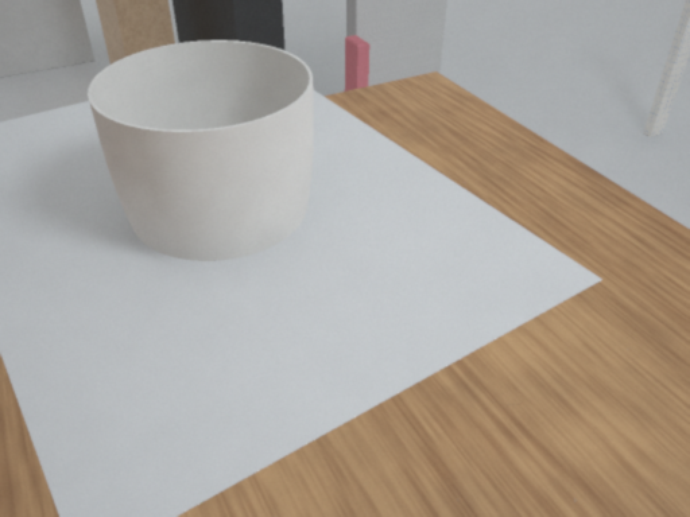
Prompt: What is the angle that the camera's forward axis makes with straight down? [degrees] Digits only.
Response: 51

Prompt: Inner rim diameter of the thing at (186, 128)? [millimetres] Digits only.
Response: 176

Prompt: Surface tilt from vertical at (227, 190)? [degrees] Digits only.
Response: 2

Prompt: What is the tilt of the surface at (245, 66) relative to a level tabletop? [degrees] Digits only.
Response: 89

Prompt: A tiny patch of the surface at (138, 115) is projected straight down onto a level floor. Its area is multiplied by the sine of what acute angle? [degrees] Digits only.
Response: 2

